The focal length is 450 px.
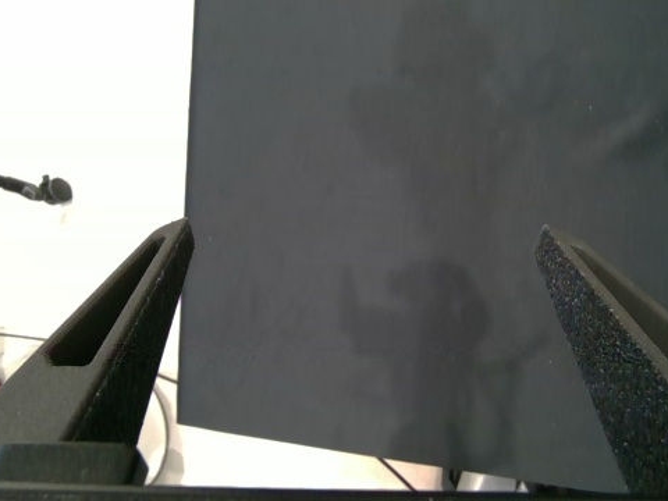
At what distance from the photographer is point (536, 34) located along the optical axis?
1.296 feet

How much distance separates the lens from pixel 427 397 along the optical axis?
420 mm

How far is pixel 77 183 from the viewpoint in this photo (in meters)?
1.308

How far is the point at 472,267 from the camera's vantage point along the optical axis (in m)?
0.410

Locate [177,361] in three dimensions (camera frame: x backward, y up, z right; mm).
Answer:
(-477, -118, -166)

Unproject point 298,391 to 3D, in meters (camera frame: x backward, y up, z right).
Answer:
(-0.444, -0.139, -0.035)

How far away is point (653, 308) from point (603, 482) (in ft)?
1.268

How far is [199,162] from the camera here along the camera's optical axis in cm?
46.1

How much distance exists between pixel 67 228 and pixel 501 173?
134.3cm

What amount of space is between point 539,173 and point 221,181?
299mm

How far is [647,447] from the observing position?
81 millimetres

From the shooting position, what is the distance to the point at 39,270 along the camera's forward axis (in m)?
1.371

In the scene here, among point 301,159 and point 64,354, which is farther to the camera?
point 301,159

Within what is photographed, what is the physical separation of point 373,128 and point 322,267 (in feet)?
0.461

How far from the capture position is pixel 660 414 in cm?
7.8

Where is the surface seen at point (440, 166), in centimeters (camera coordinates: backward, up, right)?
(-41.4, 7.7, 9.7)

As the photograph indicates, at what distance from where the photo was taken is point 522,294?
402 mm

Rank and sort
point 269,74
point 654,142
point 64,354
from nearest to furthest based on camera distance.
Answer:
point 64,354 < point 654,142 < point 269,74

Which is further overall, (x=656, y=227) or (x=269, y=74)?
(x=269, y=74)

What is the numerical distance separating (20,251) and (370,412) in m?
1.407

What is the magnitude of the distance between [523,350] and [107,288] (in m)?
0.385

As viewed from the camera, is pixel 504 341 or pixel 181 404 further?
pixel 181 404

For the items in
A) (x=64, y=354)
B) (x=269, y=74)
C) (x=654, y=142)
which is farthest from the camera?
(x=269, y=74)
